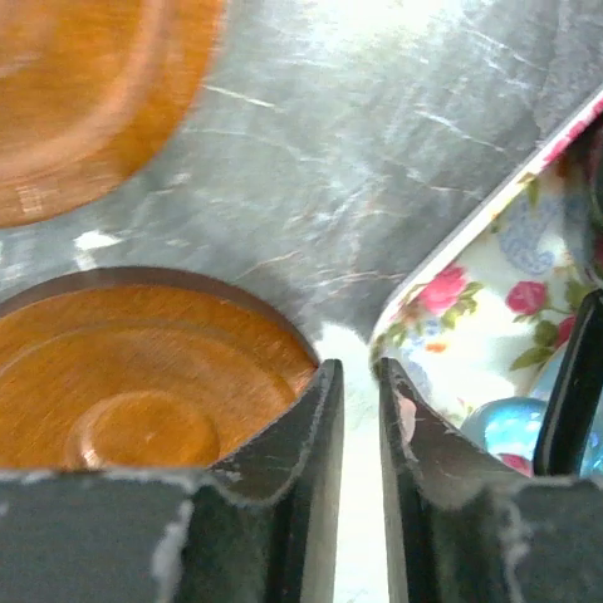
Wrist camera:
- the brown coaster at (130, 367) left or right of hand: left
